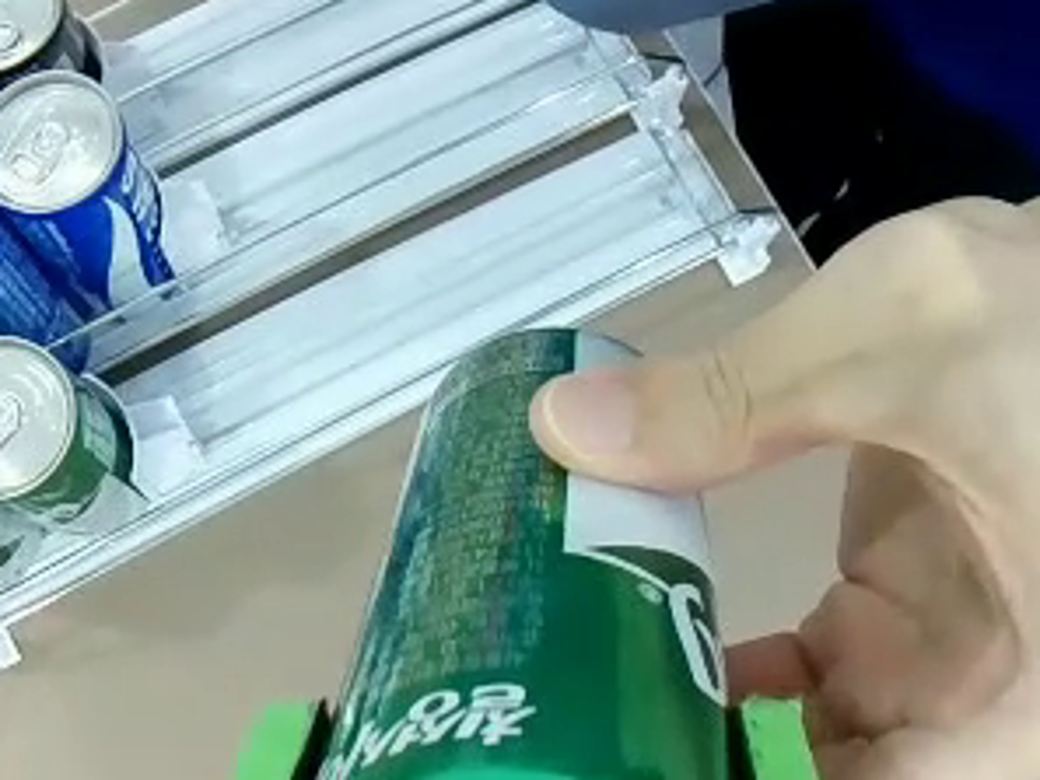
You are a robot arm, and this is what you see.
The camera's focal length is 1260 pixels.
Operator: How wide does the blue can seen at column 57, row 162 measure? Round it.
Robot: about 2 inches
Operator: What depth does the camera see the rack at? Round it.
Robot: about 21 inches
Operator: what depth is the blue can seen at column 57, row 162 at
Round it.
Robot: about 15 inches
